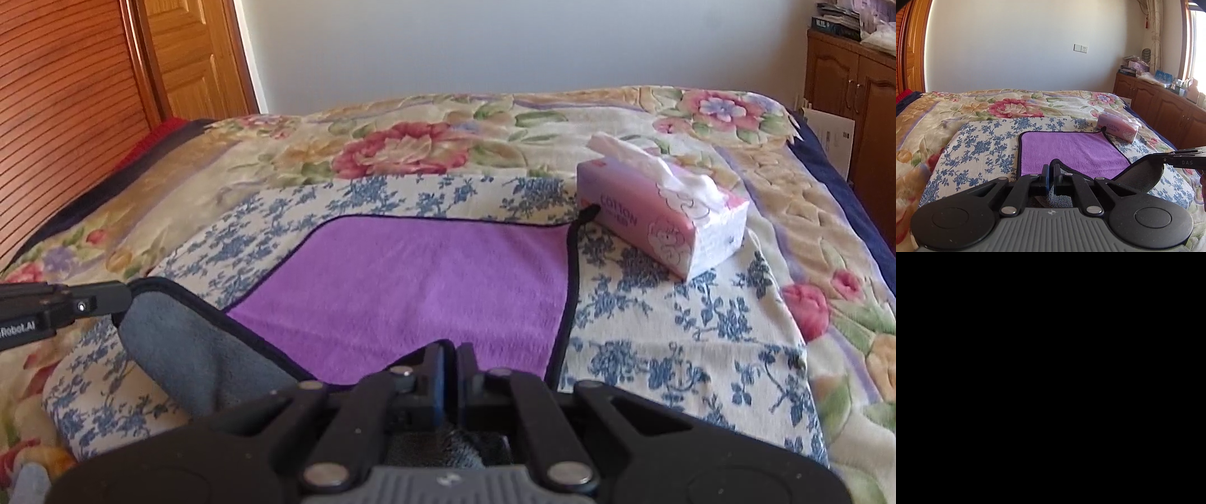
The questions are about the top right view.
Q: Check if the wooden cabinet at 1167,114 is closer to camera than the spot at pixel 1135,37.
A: Yep.
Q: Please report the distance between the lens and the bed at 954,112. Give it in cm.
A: Approx. 56.1 cm.
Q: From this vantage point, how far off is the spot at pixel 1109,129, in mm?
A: Approx. 502 mm.
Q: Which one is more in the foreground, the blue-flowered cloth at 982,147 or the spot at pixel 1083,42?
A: The blue-flowered cloth at 982,147.
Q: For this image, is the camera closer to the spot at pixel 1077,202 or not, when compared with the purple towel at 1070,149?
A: Yep.
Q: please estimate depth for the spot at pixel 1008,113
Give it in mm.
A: Approx. 613 mm.
